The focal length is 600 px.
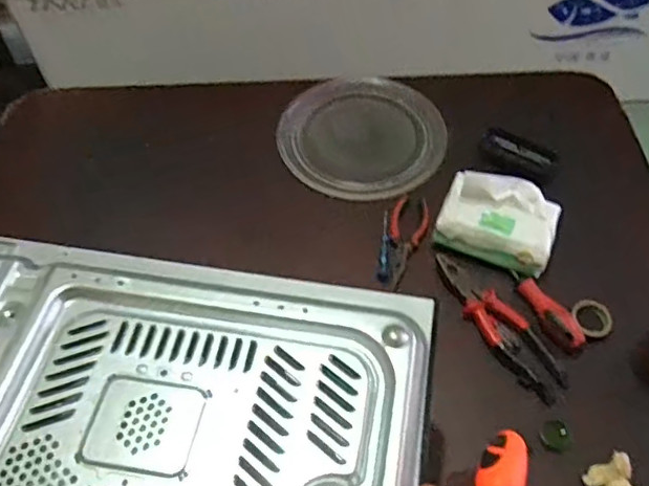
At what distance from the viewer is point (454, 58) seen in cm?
175.3

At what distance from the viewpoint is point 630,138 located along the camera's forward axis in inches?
34.28

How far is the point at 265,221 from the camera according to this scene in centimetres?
108.8

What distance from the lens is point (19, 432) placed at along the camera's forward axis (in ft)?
1.37

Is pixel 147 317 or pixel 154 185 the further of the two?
pixel 154 185

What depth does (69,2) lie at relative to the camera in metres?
1.34

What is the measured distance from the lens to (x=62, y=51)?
1.46 m

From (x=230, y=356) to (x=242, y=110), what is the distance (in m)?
0.69

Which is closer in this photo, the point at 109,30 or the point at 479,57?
the point at 109,30

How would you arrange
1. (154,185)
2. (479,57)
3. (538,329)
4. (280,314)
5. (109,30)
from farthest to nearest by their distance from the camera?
(479,57) > (109,30) > (154,185) > (538,329) > (280,314)

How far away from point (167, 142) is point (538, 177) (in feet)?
2.03

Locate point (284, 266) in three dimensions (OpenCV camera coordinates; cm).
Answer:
(-7.2, 4.3, 109.9)

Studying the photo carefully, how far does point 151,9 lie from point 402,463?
1.42 m

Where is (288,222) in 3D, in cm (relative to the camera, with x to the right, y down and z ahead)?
(-6.4, -3.7, 108.8)

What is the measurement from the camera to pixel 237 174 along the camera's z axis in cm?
107.5

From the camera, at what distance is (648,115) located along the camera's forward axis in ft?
5.20

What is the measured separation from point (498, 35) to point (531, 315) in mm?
1253

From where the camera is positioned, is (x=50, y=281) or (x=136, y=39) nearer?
(x=50, y=281)

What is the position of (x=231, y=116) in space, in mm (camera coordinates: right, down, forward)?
(-161, -219, 1049)

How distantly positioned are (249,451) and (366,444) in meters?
0.08

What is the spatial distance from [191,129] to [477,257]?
56.6 centimetres

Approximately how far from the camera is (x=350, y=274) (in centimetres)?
109.9

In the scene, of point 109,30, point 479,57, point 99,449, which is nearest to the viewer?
point 99,449
